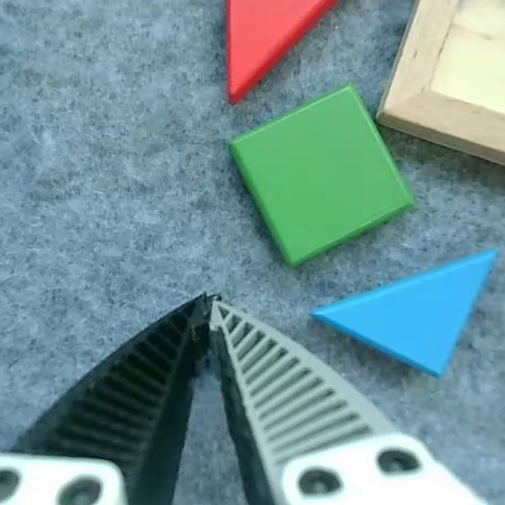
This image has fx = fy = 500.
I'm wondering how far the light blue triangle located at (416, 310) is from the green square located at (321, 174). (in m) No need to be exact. In the real scene, the green square located at (321, 174) and the light blue triangle located at (416, 310) are separated by 0.04 meters, point to point.
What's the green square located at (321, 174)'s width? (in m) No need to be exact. For the green square located at (321, 174), the width is 0.03 meters.
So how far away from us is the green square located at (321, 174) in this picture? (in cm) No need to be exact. The green square located at (321, 174) is at a depth of 13 centimeters.
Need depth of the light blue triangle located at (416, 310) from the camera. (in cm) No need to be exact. The distance from the camera to the light blue triangle located at (416, 310) is 12 centimeters.
